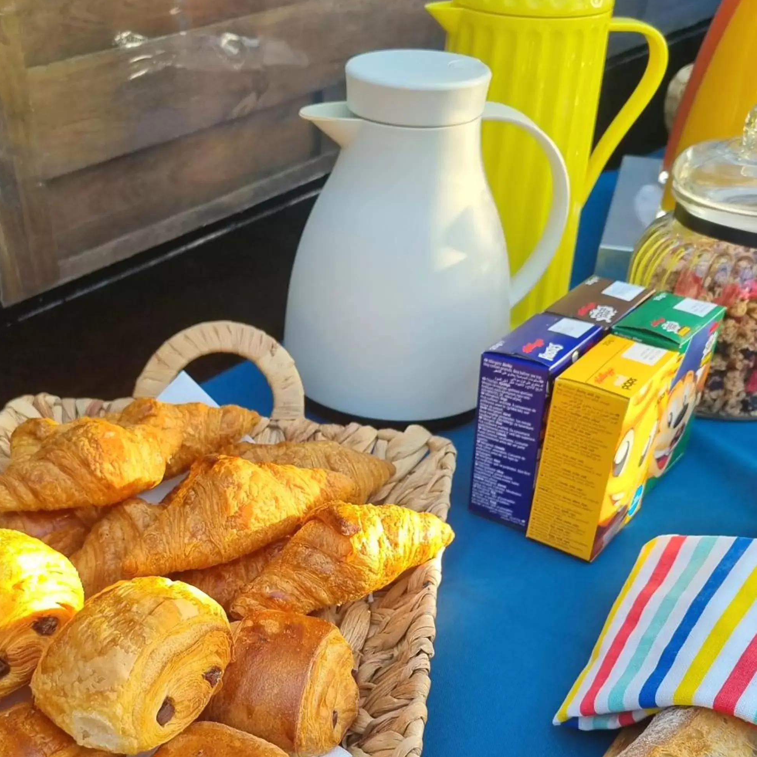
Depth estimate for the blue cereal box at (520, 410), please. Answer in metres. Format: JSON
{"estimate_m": 0.628}
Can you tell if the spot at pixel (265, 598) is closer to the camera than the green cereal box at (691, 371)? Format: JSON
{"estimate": true}
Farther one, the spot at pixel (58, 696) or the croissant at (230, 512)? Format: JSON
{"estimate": "croissant at (230, 512)"}
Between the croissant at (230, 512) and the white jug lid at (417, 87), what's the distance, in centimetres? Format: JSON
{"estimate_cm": 24.6}
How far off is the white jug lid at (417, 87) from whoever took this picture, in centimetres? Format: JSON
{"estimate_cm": 63.7}
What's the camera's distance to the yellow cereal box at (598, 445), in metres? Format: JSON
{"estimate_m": 0.608}
